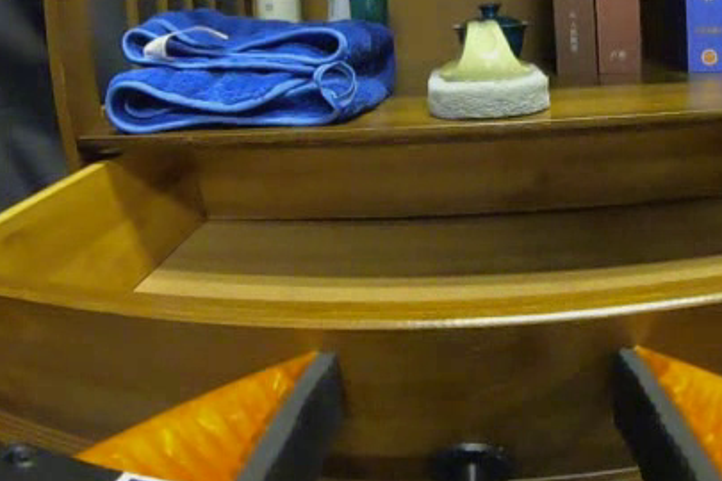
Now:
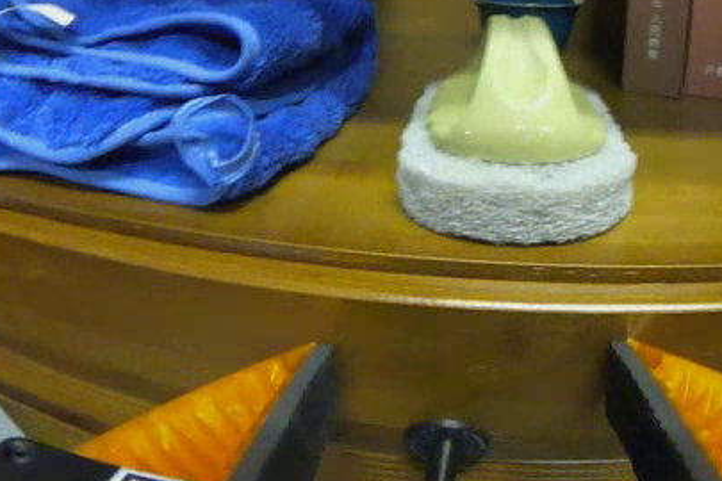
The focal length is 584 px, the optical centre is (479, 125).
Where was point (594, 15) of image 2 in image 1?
[535, 34]
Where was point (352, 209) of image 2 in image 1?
[407, 119]
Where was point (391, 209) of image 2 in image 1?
[428, 117]
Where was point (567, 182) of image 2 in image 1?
[511, 85]
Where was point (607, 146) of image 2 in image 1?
[531, 75]
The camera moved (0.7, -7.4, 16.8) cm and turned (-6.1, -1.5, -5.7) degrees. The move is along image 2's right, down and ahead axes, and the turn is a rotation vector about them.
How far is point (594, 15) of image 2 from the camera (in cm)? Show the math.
Same point in image 1: (535, 34)
Lens distortion: too large to triangulate
Depth ≈ 45.5 cm
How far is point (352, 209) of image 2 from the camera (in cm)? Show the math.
Same point in image 1: (407, 119)
Lens distortion: too large to triangulate
Depth ≈ 17.4 cm
